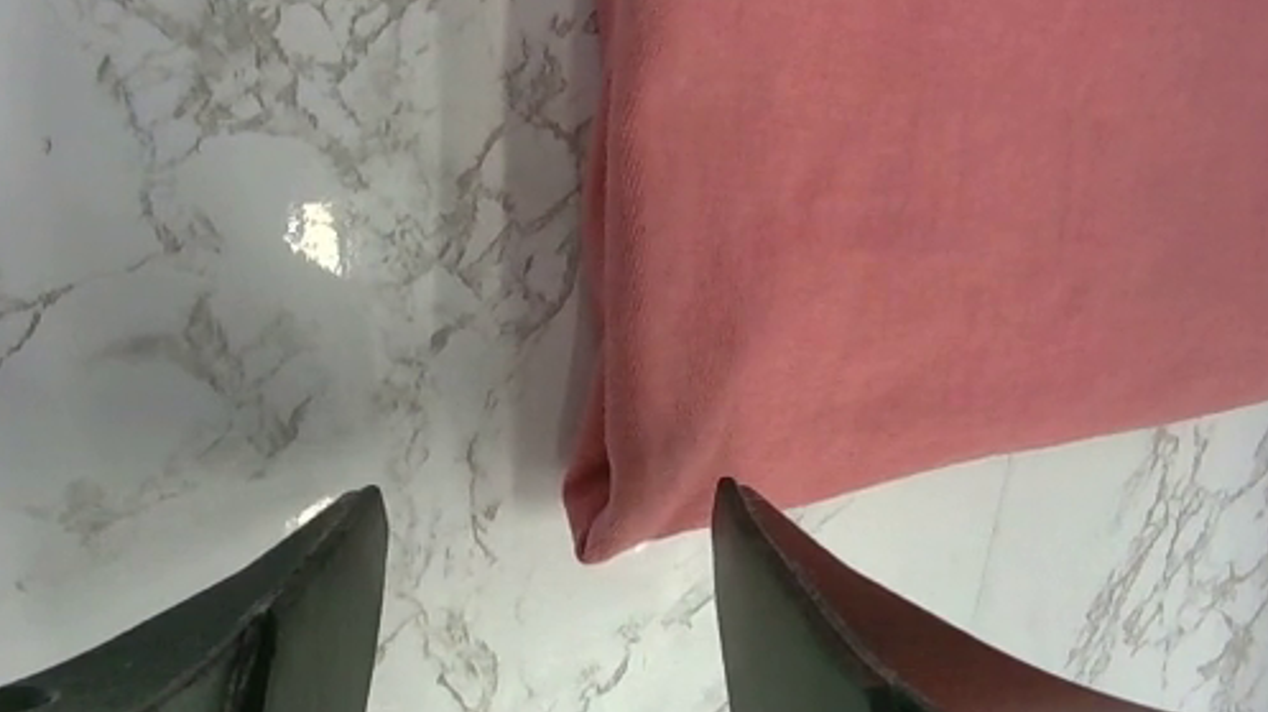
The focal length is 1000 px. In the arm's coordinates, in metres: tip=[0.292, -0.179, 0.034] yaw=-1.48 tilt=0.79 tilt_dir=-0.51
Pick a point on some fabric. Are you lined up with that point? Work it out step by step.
Fabric: pixel (975, 167)
Going straight down, the gripper lands at: (471, 466)
Gap right in the picture ~ 0.097 m
Gap up in the picture ~ 0.048 m
Picture right, in the arm's axes = (cos(yaw), sin(yaw)) = (cos(-1.48), sin(-1.48)) = (0.091, -0.996)
Picture up, in the arm's axes = (-sin(yaw), cos(yaw)) = (0.996, 0.091)
Move = gap right * picture right + gap up * picture up = 0.097 * (0.091, -0.996) + 0.048 * (0.996, 0.091) = (0.057, -0.092) m
New position = tip + move = (0.292, -0.179) + (0.057, -0.092) = (0.349, -0.271) m
Length of the move = sqrt(0.057**2 + (-0.092)**2) = 0.108 m
Lined up (within 0.02 m)? 0.108 >= 0.02, so no
